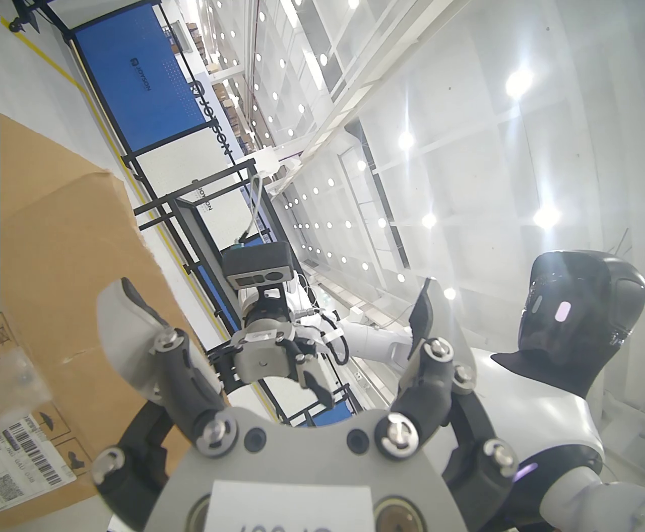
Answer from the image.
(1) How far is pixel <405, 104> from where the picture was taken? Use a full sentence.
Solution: The estimated depth of pixel <405, 104> from the camera is 413.8 centimeters.
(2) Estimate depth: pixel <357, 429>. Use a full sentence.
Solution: The range from the camera to pixel <357, 429> is 6.0 centimeters.
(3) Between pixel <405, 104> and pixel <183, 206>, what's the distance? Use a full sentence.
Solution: From pixel <405, 104> to pixel <183, 206> it is 466.8 centimeters.
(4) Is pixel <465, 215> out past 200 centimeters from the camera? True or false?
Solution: True.
